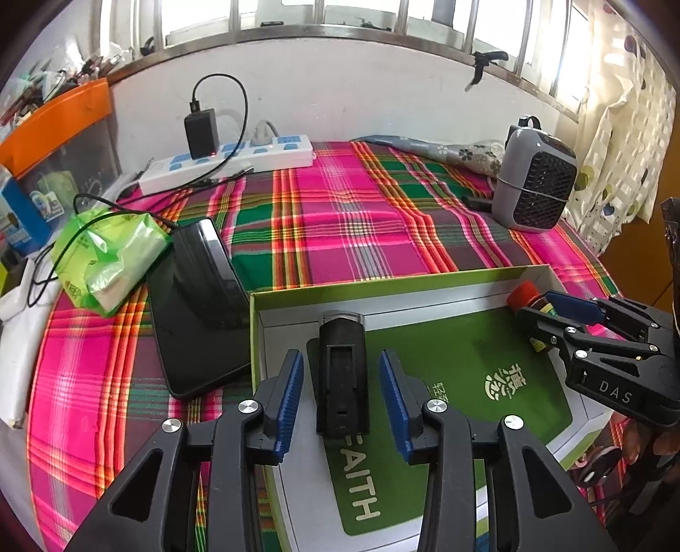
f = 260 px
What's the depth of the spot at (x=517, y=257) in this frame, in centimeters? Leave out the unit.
23.9

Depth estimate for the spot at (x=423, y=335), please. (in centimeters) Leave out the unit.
16.5

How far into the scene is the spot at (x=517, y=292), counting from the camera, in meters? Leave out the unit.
0.173

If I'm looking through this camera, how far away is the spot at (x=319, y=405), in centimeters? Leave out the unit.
11.7

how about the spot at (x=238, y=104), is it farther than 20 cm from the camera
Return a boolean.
true

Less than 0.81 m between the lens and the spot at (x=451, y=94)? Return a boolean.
true

